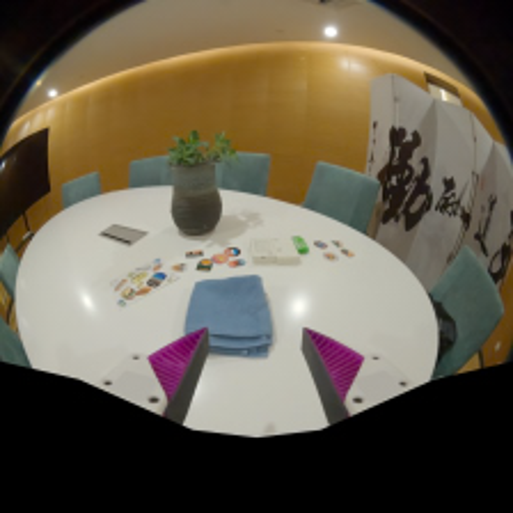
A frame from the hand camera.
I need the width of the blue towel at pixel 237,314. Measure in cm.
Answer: 18.0 cm, roughly.
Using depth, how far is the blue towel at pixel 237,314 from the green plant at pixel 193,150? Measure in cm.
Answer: That's roughly 51.2 cm.
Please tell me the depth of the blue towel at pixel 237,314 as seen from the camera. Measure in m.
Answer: Approximately 0.420 m.
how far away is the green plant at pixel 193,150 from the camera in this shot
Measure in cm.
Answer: 55.6 cm or so.
